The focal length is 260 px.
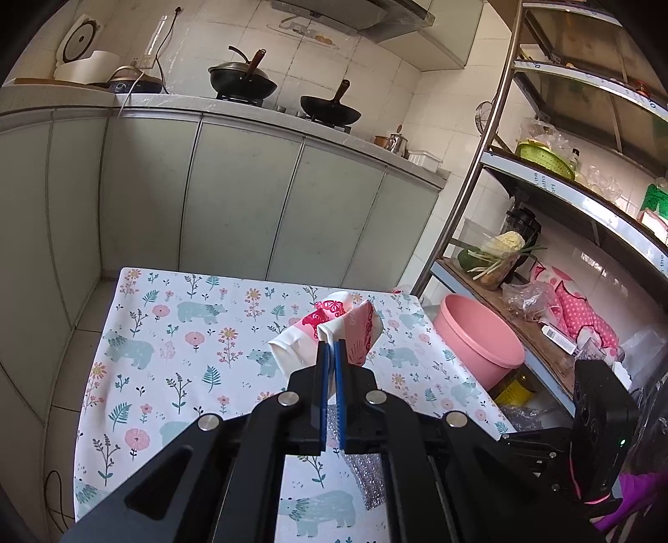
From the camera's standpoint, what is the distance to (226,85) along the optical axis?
76.4 centimetres

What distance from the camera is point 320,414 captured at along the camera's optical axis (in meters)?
0.075

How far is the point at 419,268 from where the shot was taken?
53.49 inches

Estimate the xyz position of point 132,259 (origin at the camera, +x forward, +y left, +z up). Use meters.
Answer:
(0.822, 0.829, 0.102)

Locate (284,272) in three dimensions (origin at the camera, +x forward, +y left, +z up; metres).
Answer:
(1.167, 0.220, 0.056)

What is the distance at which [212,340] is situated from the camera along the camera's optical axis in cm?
26.5

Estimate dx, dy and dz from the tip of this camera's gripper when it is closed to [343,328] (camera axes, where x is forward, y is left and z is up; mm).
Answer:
(7, -6, 11)

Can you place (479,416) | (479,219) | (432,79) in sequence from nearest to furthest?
1. (479,416)
2. (479,219)
3. (432,79)

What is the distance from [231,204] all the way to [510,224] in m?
1.044

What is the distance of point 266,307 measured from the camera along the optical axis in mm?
351

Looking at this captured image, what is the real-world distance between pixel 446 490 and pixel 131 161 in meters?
1.067

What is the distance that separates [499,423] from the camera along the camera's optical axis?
10.76 inches

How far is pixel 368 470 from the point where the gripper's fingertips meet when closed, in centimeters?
14.4

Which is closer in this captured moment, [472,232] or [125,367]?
[125,367]

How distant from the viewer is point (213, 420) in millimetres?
64

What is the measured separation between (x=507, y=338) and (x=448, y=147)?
45.06 inches

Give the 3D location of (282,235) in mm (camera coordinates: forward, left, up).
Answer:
(1057, 214, 204)

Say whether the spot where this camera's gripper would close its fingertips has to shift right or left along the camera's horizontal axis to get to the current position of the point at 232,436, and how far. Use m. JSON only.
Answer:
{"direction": "left", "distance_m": 0.030}

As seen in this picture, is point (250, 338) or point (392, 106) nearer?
point (250, 338)

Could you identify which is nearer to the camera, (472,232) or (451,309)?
(451,309)

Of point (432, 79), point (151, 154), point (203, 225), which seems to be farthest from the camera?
point (432, 79)

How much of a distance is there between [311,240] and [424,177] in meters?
0.643

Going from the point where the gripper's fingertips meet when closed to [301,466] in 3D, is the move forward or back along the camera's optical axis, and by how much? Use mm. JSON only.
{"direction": "forward", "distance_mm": 48}

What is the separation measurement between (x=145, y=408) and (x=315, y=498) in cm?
16.4

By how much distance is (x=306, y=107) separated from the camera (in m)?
1.015

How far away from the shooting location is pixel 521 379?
2.193 feet

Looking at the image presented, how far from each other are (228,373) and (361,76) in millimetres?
1720
